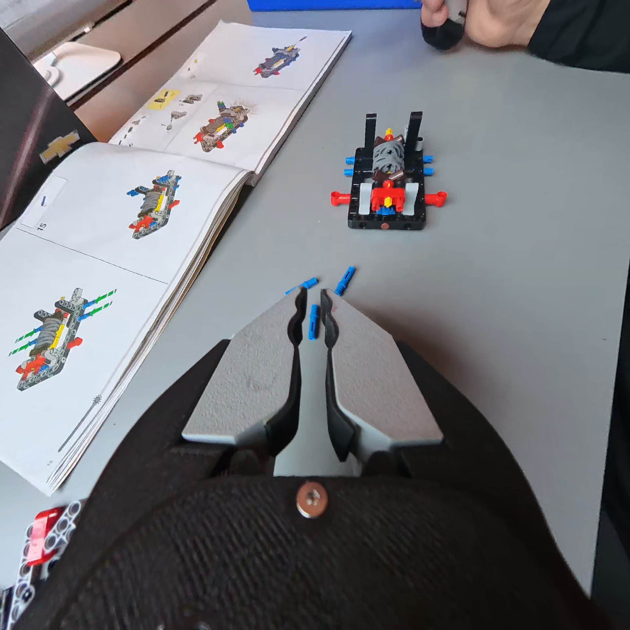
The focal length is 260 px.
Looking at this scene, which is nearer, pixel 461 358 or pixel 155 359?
pixel 461 358

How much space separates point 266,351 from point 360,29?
0.453 meters

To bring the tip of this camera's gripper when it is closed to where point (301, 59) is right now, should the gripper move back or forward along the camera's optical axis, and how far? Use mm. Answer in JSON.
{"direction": "forward", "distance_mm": 161}

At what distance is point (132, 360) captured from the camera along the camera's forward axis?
7.08 inches

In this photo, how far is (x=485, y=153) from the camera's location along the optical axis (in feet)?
0.732

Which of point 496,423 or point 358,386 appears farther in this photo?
point 496,423

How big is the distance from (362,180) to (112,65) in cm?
42.6

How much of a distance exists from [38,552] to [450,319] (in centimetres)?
25.8

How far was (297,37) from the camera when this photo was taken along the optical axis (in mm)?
338

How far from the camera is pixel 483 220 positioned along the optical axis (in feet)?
0.644

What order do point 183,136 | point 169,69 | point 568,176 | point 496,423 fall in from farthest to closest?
1. point 169,69
2. point 183,136
3. point 568,176
4. point 496,423

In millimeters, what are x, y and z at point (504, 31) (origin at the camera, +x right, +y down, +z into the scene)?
(185, -276, 258)

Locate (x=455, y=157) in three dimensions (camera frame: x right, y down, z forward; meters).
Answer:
(0.120, -0.134, 0.225)

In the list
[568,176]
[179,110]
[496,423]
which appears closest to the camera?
[496,423]

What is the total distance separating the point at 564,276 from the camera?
17.1cm

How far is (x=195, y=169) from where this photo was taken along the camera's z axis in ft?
0.797

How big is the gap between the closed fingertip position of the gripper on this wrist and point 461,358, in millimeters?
97

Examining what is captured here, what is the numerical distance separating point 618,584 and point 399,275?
26.4cm

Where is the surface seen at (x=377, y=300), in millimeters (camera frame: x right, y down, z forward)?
(42, -10, 179)

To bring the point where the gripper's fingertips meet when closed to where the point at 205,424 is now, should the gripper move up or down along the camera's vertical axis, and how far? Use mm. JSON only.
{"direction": "down", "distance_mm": 43}

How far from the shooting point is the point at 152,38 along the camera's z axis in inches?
15.71

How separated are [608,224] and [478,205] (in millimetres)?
83

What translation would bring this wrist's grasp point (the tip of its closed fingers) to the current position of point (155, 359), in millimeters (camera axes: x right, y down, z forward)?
(-108, 45, 28)

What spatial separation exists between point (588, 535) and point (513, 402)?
59 millimetres

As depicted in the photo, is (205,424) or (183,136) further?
(183,136)

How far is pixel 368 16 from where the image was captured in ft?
1.141

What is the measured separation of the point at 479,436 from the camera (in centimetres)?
6.5
